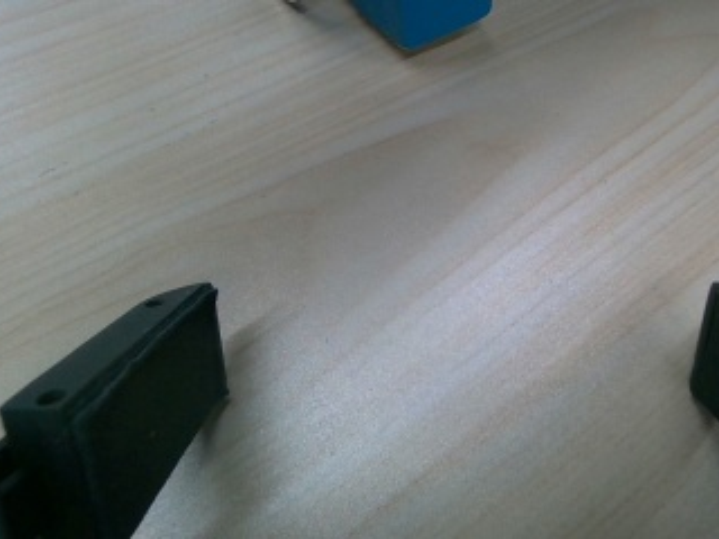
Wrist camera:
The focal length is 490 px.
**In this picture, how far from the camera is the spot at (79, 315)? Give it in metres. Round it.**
Roughly 0.11 metres

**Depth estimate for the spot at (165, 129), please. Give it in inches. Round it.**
Roughly 5 inches

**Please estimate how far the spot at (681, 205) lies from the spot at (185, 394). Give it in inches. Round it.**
Roughly 5 inches

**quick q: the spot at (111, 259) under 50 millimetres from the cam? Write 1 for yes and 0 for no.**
0

